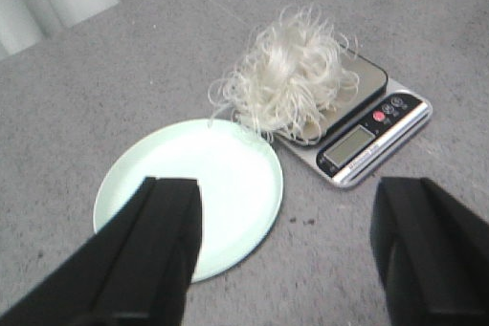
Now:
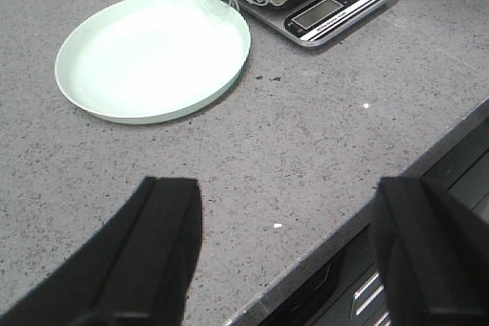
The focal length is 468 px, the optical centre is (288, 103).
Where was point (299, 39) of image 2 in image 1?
[331, 180]
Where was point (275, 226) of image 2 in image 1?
out of view
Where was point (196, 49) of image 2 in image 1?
[229, 185]
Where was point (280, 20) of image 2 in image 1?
[312, 155]
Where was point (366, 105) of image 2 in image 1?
hidden
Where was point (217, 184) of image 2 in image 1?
out of view
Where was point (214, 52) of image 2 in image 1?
[247, 189]
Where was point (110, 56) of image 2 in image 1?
hidden
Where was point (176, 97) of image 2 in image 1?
[211, 247]
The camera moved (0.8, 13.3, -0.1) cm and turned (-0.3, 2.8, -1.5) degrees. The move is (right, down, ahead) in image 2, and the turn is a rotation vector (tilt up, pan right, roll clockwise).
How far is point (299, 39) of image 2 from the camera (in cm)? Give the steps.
Same point in image 1: (331, 180)
Lens distortion: small
Corrected for the turn = (331, 180) rotated by (0.3, -2.8, 1.5) degrees = (306, 178)
Disparity in y = 178 - 39 = 139 px
Pixels from centre = 178 - 103 = 75 px
Depth = (focal length * move down - pixels from centre * move ahead) / disparity = (468 * 13.3 - 75 * (-0.1)) / 139 = (6224.4 - (-7.5)) / 139 = 6231.9 / 139 = 44.8 cm
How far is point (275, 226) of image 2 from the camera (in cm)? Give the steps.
Same point in image 1: out of view, so can't triangulate
Depth by eye ≈ 33.7 cm
